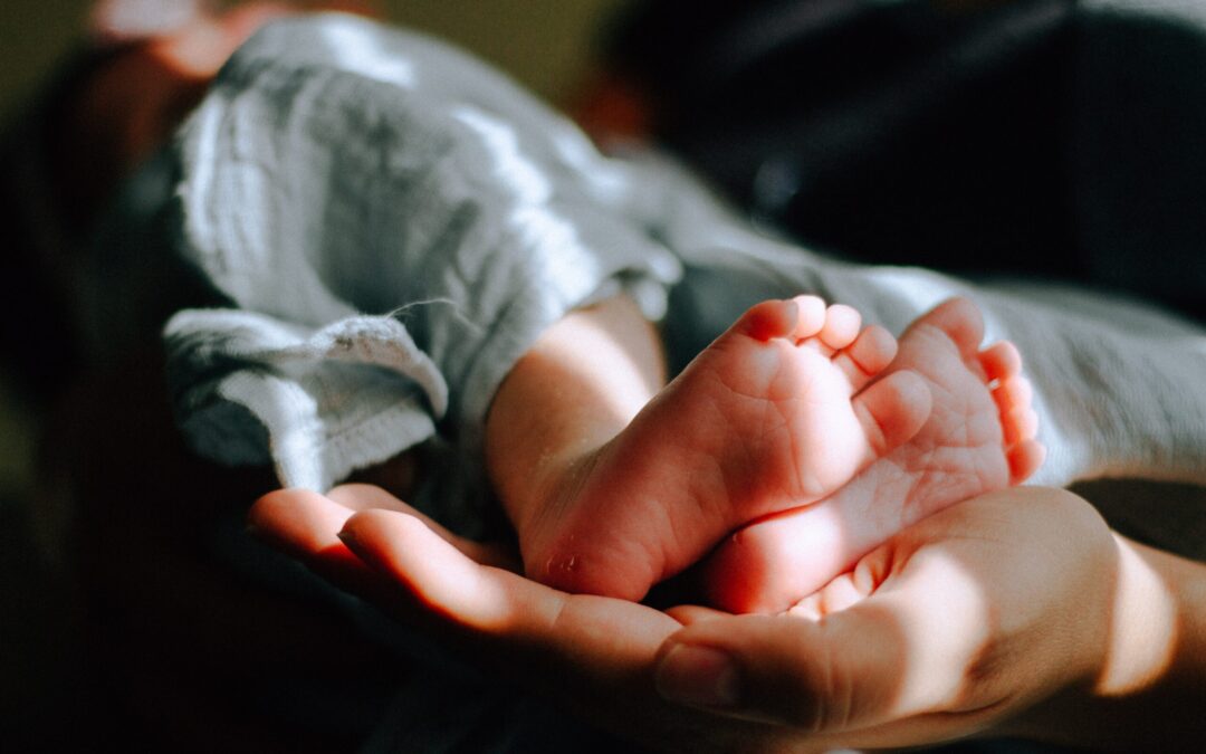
Prompt: For this image, determine the depth of the baby at (541, 334). (in mm)
Response: About 226 mm.

